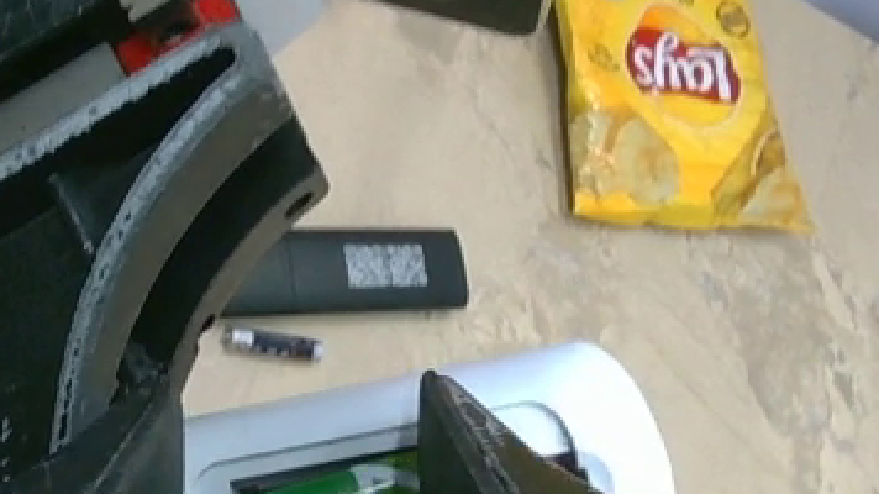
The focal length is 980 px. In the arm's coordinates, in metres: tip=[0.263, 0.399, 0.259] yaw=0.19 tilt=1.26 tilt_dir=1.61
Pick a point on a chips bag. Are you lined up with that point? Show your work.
Chips bag: pixel (675, 142)
Spot straight below the gripper: (267, 412)
Error right in the picture ~ 0.323 m
Error up in the picture ~ 0.218 m
Picture right, in the arm's axes = (cos(yaw), sin(yaw)) = (cos(0.19), sin(0.19)) = (0.982, 0.189)
Picture up, in the arm's axes = (-sin(yaw), cos(yaw)) = (-0.189, 0.982)
Move = error right * picture right + error up * picture up = 0.323 * (0.982, 0.189) + 0.218 * (-0.189, 0.982) = (0.276, 0.275) m
Goal = tip + move = (0.263, 0.399) + (0.276, 0.275) = (0.539, 0.674) m
Length of the move = sqrt(0.276**2 + 0.275**2) = 0.390 m
Lined up (within 0.02 m)? 0.390 >= 0.02, so no
